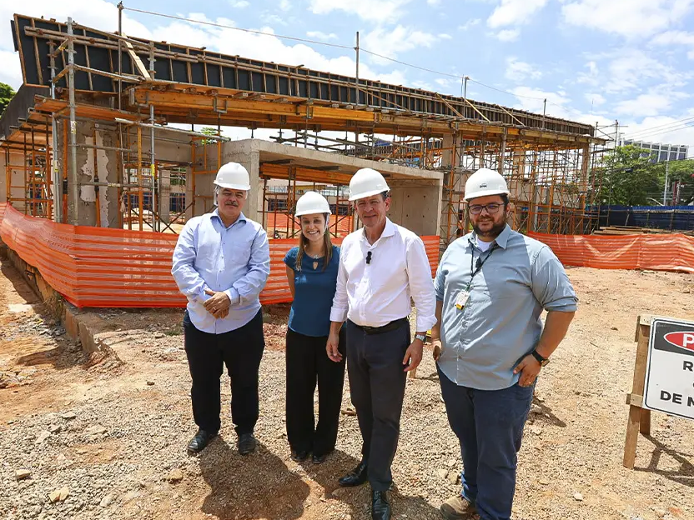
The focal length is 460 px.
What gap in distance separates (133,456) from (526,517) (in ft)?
8.94

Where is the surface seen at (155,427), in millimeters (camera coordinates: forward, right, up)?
(3846, -1563, -1367)

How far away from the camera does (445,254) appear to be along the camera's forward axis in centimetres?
269

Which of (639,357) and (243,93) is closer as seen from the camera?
(639,357)

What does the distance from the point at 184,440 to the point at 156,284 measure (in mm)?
4550

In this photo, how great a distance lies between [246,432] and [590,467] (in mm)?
2587

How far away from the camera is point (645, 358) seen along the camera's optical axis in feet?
11.4

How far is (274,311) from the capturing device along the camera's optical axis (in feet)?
27.5

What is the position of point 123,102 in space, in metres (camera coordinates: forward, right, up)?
(11.23, -5.40, 3.82)

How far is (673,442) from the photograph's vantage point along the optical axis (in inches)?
151

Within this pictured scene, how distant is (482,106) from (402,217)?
24.3 ft

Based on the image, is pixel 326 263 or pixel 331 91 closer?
pixel 326 263

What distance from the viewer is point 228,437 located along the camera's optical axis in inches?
144

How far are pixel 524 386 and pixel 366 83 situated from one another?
15.6 m

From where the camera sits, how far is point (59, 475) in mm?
3198

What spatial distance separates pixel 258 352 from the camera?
3.44m

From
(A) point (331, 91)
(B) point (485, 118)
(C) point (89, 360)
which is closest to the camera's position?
(C) point (89, 360)

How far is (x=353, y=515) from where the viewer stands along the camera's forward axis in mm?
2790

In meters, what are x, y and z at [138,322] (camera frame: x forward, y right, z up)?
(6.97, -3.09, -0.93)

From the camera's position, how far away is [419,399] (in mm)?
4590

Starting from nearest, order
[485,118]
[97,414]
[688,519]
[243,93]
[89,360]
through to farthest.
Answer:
1. [688,519]
2. [97,414]
3. [89,360]
4. [243,93]
5. [485,118]

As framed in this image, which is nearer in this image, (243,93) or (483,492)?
(483,492)

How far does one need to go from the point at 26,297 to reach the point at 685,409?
11651mm
